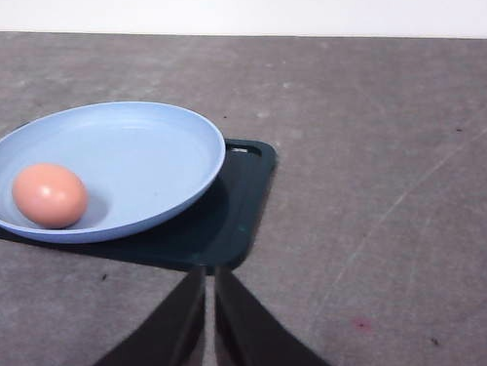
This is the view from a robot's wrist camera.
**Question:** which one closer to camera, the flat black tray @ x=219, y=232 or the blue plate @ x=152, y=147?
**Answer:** The flat black tray

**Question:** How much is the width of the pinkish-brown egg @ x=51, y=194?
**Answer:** Approximately 5.3 centimeters

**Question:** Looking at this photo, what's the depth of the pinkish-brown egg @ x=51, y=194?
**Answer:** Approximately 29.8 centimeters

